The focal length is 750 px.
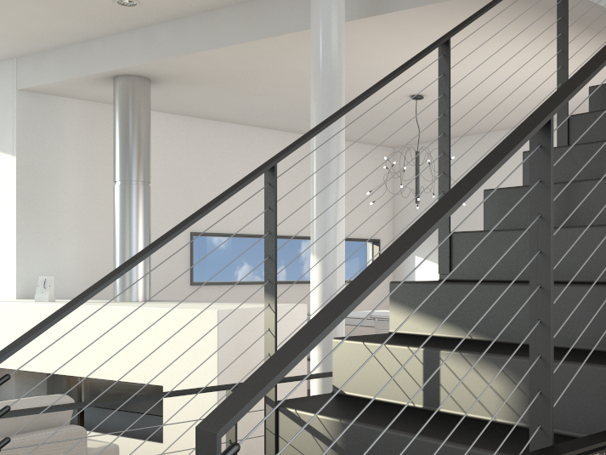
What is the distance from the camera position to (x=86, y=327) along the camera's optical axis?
4.12 metres

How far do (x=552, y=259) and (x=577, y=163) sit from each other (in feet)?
4.77

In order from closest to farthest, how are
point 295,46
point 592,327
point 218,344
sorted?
point 592,327, point 218,344, point 295,46

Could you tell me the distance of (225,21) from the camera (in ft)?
13.2

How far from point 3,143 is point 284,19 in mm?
2325

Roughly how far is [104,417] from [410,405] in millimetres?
2481

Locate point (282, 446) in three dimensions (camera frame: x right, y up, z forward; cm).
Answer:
(-6, -59, 203)

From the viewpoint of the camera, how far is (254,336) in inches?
150

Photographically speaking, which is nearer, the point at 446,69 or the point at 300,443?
the point at 300,443

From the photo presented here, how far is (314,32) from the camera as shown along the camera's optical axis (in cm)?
324

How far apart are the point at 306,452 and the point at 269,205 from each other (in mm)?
672

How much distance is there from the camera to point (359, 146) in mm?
6958

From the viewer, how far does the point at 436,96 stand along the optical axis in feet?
16.6

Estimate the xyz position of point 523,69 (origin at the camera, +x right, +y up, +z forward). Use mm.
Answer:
(1285, 918, 4364)

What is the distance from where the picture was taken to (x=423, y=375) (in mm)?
1963

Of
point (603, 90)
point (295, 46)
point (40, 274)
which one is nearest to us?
point (603, 90)

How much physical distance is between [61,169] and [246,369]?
7.42 ft

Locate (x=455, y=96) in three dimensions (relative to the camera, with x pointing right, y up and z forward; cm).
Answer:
(103, 88, 506)

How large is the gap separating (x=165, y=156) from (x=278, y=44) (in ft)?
6.54

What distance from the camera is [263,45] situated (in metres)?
3.99

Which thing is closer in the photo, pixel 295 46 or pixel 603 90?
pixel 603 90

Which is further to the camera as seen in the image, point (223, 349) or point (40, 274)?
point (40, 274)

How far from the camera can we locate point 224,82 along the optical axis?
477 cm
